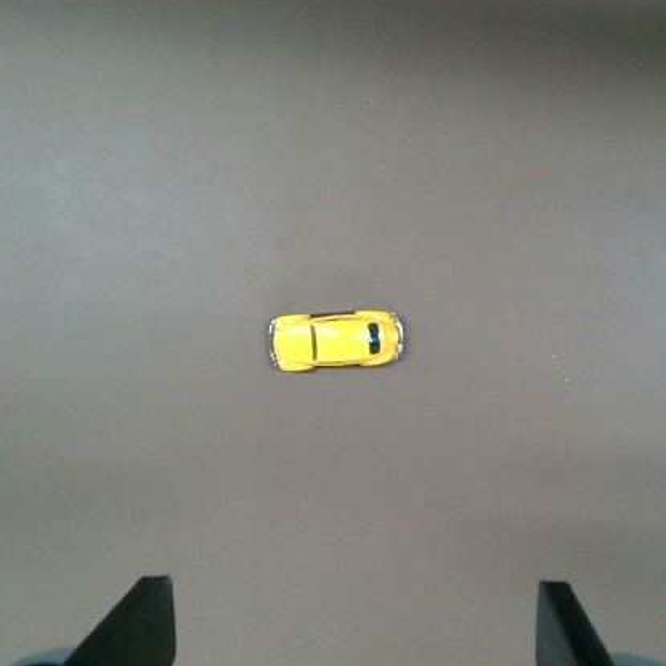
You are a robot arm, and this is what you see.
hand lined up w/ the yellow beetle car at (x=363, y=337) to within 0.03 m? nope
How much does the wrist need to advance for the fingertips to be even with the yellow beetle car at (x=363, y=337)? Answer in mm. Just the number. 351
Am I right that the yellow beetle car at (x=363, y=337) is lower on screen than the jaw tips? nope
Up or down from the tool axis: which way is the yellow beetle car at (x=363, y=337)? up
